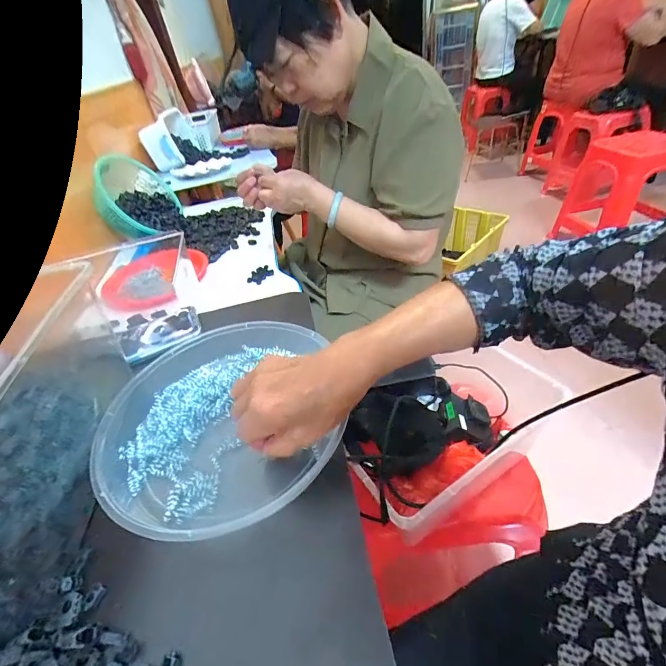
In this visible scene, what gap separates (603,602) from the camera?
24.9cm

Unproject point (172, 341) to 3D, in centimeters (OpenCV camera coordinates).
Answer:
(-20.8, 1.1, 46.8)

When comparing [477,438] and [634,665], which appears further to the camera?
[477,438]

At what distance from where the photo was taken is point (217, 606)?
0.286m

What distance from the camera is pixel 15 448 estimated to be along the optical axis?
264 millimetres

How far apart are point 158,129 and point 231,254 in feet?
2.449

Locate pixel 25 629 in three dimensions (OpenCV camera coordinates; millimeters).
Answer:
(-200, 192, 234)

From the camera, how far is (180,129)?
1.491 m

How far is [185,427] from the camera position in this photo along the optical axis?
14.09 inches

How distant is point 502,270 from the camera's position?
0.314 meters

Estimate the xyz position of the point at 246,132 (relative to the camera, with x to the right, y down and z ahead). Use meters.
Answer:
(-0.352, -0.811, 1.460)

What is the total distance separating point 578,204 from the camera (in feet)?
6.383

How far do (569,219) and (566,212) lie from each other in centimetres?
3.7

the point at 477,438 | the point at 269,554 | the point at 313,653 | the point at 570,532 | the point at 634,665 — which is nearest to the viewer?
the point at 634,665

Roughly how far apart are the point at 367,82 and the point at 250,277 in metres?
0.438

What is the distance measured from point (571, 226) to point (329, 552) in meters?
2.233

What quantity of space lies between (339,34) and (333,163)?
0.802 feet

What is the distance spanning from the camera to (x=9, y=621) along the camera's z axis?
228mm

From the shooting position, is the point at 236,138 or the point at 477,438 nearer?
the point at 477,438

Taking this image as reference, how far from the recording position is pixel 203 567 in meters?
0.304

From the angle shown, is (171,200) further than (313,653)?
Yes

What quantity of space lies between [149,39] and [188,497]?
192.6 centimetres

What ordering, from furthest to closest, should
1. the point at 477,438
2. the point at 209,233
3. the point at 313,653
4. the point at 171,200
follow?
1. the point at 171,200
2. the point at 209,233
3. the point at 477,438
4. the point at 313,653
